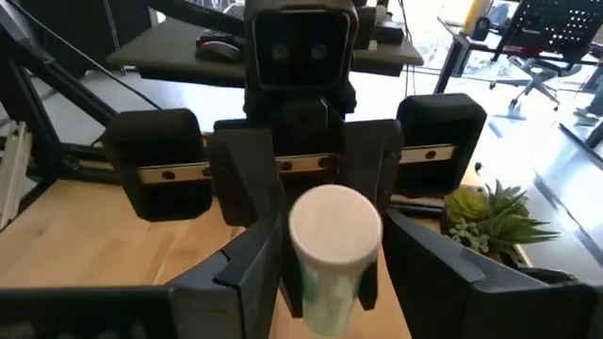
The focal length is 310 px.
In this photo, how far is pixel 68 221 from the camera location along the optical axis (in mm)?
438

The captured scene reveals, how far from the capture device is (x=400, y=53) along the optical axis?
0.765 m

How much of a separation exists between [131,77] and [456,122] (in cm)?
87.7

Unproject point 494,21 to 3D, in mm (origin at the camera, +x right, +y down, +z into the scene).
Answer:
(1142, -912, 1846)

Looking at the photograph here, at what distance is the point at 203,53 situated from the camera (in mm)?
809

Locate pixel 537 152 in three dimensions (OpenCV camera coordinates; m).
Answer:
(1.866, -0.148, 2.449)

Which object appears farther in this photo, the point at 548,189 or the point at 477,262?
the point at 548,189

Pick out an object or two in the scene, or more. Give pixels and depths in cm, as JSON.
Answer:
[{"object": "white cap", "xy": [335, 224], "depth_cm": 8.6}]

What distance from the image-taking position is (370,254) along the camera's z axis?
0.273ft

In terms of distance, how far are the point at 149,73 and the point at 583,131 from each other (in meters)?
3.442

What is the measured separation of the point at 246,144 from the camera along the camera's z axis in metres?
0.139

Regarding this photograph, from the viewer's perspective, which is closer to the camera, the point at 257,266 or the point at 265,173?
the point at 257,266

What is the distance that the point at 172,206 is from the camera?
0.169 meters

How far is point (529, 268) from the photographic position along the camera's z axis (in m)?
0.426

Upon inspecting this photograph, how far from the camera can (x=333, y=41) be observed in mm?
144

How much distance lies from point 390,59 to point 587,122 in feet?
10.150

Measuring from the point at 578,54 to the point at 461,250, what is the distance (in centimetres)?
238.6
